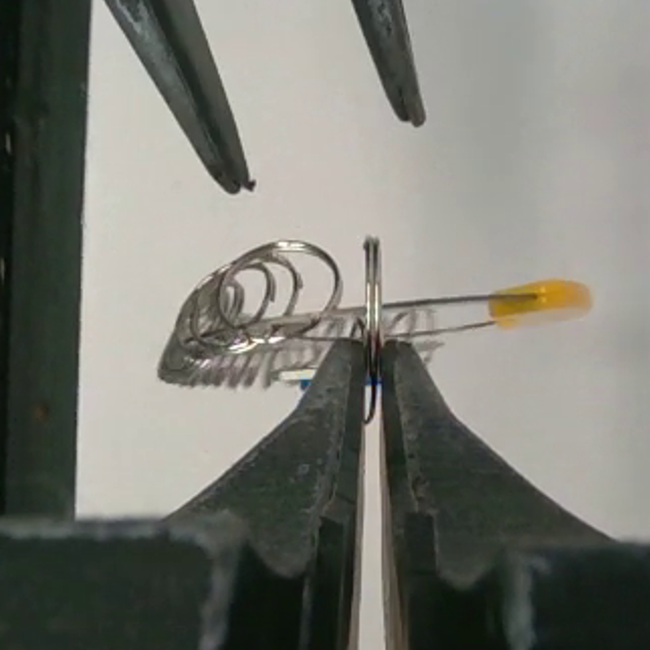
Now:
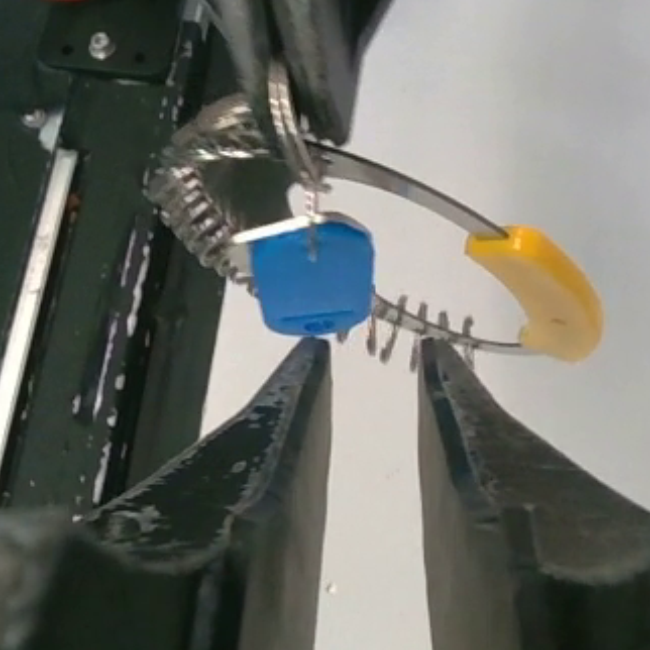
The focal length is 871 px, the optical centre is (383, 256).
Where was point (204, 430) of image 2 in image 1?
[87, 242]
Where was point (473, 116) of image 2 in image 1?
out of view
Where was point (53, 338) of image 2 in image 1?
out of view
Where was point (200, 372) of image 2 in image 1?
[74, 178]
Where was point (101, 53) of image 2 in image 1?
out of view
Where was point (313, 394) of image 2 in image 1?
on the gripper
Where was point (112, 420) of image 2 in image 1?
out of view
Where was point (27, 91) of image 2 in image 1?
out of view
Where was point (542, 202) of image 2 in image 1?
out of view
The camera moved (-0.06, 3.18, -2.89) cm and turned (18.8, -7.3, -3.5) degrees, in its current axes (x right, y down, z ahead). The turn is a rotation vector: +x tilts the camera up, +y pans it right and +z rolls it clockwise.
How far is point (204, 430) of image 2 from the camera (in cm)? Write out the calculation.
Match in image 1: (87, 242)
Lens distortion: small
Without the rotation = (87, 242) rotated by (-18.8, 7.3, 3.5) degrees = (189, 517)
Parallax in y = 517 - 430 = 87 px
Pixels from centre = 517 - 256 = 261 px
Depth = (focal length * move down - pixels from centre * move ahead) / parallax = (871 * 3.18 - 261 * (-2.89)) / 87 = (2769.78 - (-754.29)) / 87 = 3524.07 / 87 = 40.5 cm
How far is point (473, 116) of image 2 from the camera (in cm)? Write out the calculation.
Match in image 1: out of view, so can't triangulate
Depth by eye ~ 47.6 cm
